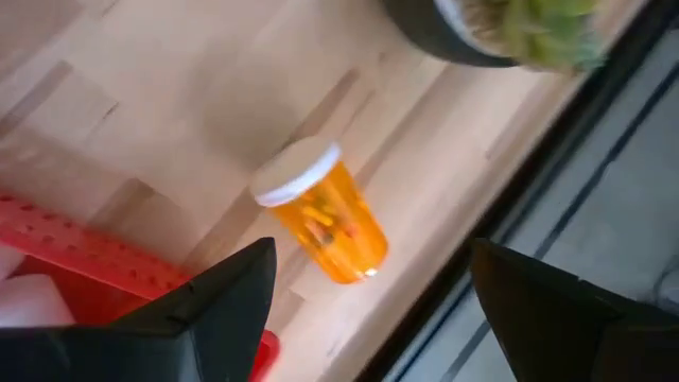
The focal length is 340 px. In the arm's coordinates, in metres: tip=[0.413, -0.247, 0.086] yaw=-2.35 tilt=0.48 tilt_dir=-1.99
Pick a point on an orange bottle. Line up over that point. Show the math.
Orange bottle: pixel (302, 186)
Spot straight below the gripper: (322, 212)
Error right in the picture ≈ -0.011 m
Error up in the picture ≈ 0.014 m
Picture right, in the arm's axes = (cos(yaw), sin(yaw)) = (cos(-2.35), sin(-2.35)) = (-0.703, -0.711)
Picture up, in the arm's axes = (-sin(yaw), cos(yaw)) = (0.711, -0.703)
Move = error right × picture right + error up × picture up = -0.011 × (-0.703, -0.711) + 0.014 × (0.711, -0.703) = (0.018, -0.002) m
New position = tip + move = (0.413, -0.247) + (0.018, -0.002) = (0.431, -0.249) m
Length of the move = √(0.018² + (-0.002)²) = 0.018 m
Already lined up (within 0.02 m)? 0.018 < 0.02, so yes
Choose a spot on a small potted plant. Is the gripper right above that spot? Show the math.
Small potted plant: pixel (534, 33)
Spot straight below the gripper: (322, 212)
Error right in the picture ≈ 0.066 m
Error up in the picture ≈ 0.072 m
Picture right, in the arm's axes = (cos(yaw), sin(yaw)) = (cos(-2.35), sin(-2.35)) = (-0.703, -0.711)
Picture up, in the arm's axes = (-sin(yaw), cos(yaw)) = (0.711, -0.703)
Move = error right × picture right + error up × picture up = 0.066 × (-0.703, -0.711) + 0.072 × (0.711, -0.703) = (0.005, -0.098) m
New position = tip + move = (0.413, -0.247) + (0.005, -0.098) = (0.418, -0.345) m
Length of the move = √(0.005² + (-0.098)²) = 0.098 m
Lined up (within 0.02 m)? 0.098 ≥ 0.02, so no
